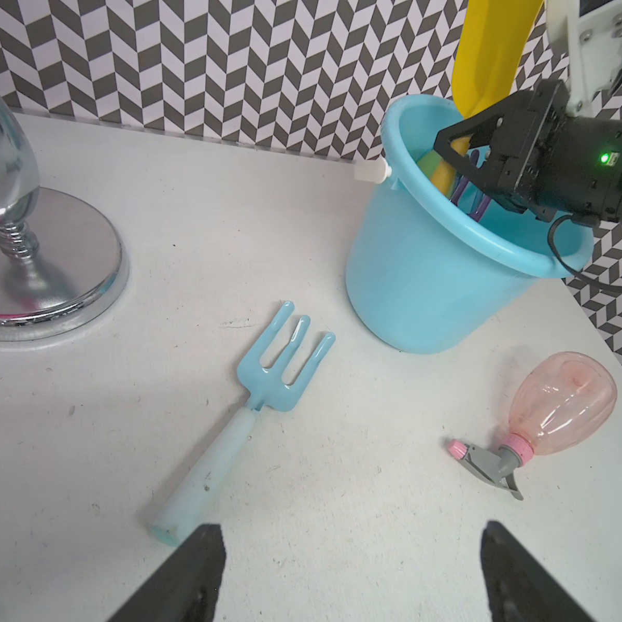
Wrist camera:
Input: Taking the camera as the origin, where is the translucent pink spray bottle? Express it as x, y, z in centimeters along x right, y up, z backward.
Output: (26.1, -6.7, -38.0)
